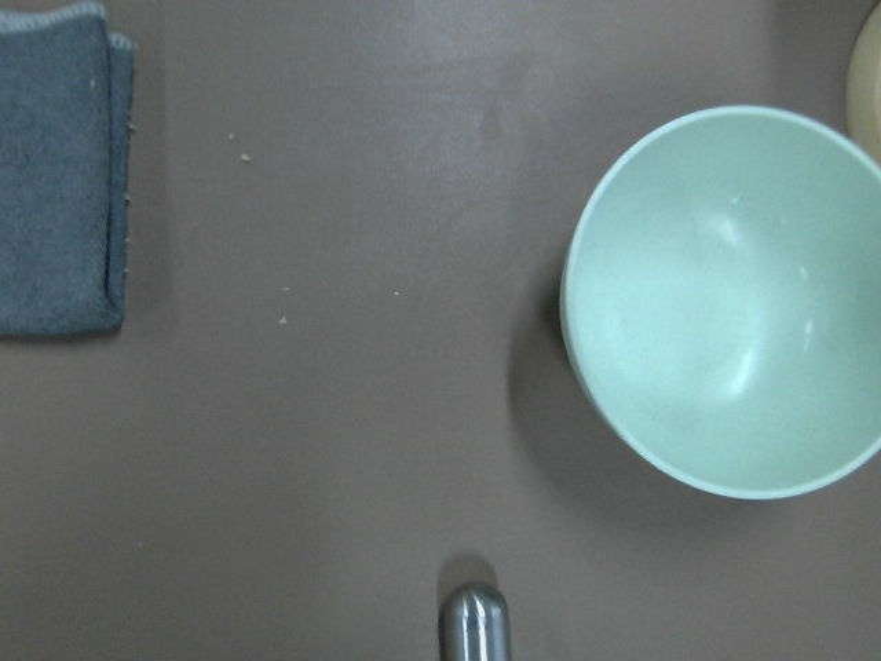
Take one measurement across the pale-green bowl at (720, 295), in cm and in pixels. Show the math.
True size ~ 13.2 cm
Opposite edges: (721, 108), (721, 493)
Size in the image = 493 - 108 = 385 px
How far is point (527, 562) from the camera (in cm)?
26.0
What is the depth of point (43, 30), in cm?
24.3
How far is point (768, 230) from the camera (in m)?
0.27
